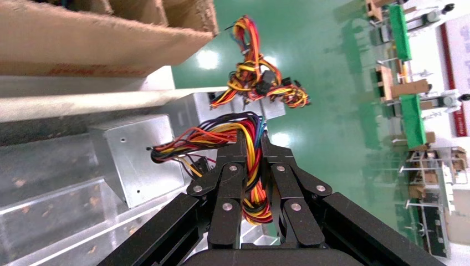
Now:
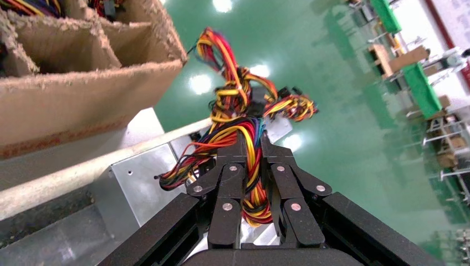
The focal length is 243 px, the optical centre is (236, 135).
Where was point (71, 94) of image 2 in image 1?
[127, 37]
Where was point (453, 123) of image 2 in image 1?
[431, 159]
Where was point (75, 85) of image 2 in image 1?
[134, 31]
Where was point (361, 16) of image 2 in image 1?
[378, 35]
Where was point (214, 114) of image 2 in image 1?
[231, 82]
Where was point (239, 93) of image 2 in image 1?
[255, 71]
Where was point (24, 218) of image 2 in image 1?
[68, 123]
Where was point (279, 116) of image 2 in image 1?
[278, 99]
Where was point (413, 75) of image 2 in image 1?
[409, 105]
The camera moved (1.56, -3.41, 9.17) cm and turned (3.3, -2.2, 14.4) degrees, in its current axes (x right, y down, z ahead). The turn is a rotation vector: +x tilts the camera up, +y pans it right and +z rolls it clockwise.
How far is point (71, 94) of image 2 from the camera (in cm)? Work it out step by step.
In image 1: (127, 37)
Lens distortion: small
Corrected for the turn = (127, 37) rotated by (-3.3, 2.2, -14.4) degrees = (121, 82)
Disparity in x = 121 - 71 = 50 px
Pixels from centre = 121 - 236 = -115 px
Depth = (focal length * move right - pixels from centre * move ahead) / disparity = (243 * 1.56 - (-115) * 9.17) / 50 = (379.08 - (-1054.55)) / 50 = 1433.63 / 50 = 28.7 cm
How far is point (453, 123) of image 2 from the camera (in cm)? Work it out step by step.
In image 1: (431, 159)
Lens distortion: small
Corrected for the turn = (431, 159) rotated by (-3.3, 2.2, -14.4) degrees = (449, 122)
Disparity in x = 449 - 453 = -4 px, too small to triangulate
Depth ~ 451.1 cm
